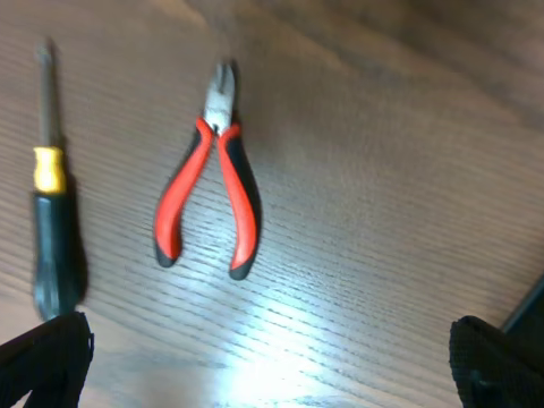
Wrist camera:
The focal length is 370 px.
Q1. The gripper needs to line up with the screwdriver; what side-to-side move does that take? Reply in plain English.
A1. Maybe 4.6 inches left.

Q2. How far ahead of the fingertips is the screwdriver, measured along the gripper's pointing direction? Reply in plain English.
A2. About 3.4 inches, forward only.

